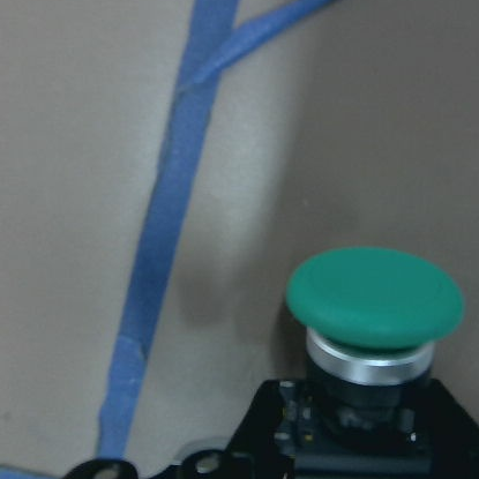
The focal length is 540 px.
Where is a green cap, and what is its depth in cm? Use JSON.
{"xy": [378, 299], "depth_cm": 12.1}
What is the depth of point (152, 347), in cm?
15.3
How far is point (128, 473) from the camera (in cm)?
10.2
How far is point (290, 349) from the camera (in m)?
0.154
